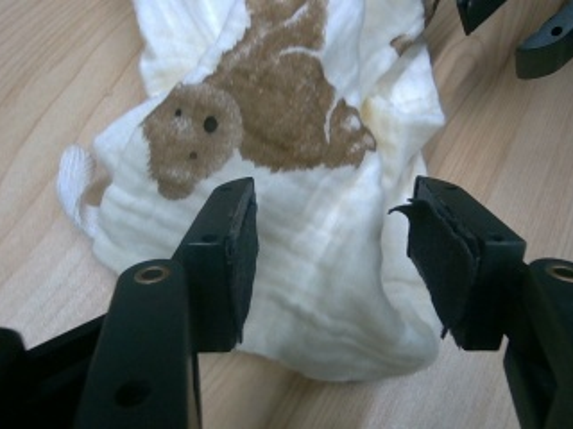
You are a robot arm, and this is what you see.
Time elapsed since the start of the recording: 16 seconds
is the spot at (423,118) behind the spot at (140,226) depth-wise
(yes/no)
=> yes
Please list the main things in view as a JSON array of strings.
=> ["white cloth with a brown animal print", "black gripper fingers", "light wood-grain surface"]
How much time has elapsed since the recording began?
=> A total of 16 seconds has elapsed since the recording began.
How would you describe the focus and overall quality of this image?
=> The image is somewhat soft and grainy, although the main objects remain clearly recognisable.
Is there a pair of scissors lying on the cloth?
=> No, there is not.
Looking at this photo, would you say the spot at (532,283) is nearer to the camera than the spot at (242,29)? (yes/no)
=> yes
